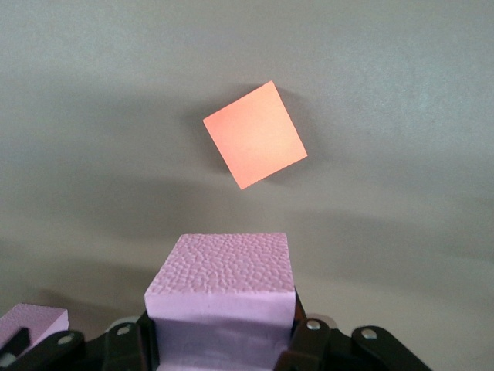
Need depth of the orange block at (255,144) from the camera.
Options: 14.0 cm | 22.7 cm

22.7 cm

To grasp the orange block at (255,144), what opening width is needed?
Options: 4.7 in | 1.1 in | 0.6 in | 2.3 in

2.3 in

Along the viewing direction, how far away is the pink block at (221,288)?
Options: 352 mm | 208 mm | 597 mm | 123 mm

123 mm

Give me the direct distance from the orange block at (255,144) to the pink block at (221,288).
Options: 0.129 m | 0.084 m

0.129 m

